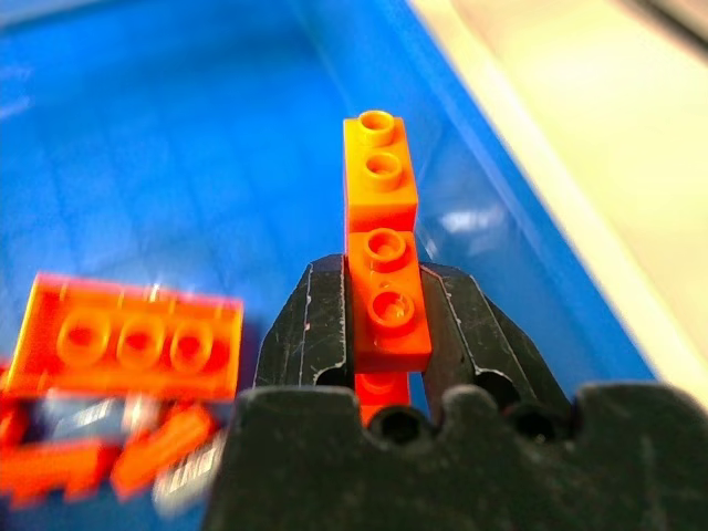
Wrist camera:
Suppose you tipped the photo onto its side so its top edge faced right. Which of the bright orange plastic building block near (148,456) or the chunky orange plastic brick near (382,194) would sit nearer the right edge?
The chunky orange plastic brick.
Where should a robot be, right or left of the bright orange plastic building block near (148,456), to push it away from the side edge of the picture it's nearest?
Left.
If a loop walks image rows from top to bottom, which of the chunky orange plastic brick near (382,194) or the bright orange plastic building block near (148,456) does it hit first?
The chunky orange plastic brick.
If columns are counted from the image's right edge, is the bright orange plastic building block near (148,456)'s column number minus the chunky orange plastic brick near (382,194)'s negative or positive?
Positive.
